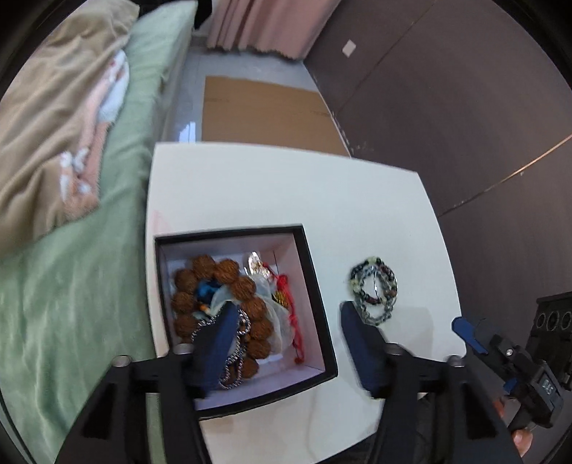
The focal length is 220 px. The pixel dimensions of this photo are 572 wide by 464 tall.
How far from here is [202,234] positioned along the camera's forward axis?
0.138 metres

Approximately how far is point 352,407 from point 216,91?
121.0 cm

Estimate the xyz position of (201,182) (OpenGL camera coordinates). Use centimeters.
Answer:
(-8.5, 5.1, -21.1)

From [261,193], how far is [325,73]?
1.335m

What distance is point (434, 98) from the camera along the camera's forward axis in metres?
0.576

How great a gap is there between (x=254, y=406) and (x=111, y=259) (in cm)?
16.9

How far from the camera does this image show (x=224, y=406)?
103 millimetres

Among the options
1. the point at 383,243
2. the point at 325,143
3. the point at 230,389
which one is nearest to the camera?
the point at 230,389

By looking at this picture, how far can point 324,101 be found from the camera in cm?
118.3

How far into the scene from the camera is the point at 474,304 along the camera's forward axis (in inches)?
19.88

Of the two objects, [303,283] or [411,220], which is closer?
[303,283]

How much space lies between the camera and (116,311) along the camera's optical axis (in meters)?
0.141

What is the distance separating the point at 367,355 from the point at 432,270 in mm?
300

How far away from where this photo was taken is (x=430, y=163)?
65.4 centimetres

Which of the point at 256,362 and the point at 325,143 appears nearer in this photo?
the point at 256,362

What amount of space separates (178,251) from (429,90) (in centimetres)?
93.1

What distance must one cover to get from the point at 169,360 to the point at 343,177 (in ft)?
0.930

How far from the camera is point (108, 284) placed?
0.478 ft

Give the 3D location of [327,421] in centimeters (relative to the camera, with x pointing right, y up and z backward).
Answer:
(4.1, -18.8, -16.1)

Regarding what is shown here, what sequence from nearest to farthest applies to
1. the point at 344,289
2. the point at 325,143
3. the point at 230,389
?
the point at 230,389, the point at 344,289, the point at 325,143

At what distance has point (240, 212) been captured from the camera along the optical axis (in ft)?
0.705

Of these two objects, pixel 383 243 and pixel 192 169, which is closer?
pixel 192 169

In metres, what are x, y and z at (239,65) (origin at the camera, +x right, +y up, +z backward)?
(-0.279, 1.017, -1.059)
